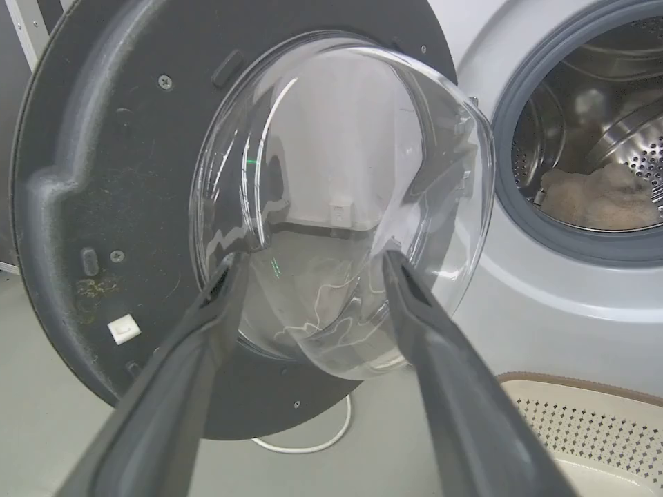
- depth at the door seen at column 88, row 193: 18.3 centimetres.
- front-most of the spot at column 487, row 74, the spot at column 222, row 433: The spot at column 222, row 433.
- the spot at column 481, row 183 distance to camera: 31.2 centimetres.
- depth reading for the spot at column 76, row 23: 17.0 centimetres.
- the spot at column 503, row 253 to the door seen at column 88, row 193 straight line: 54.7 centimetres.
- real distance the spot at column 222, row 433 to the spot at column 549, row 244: 49.9 centimetres.
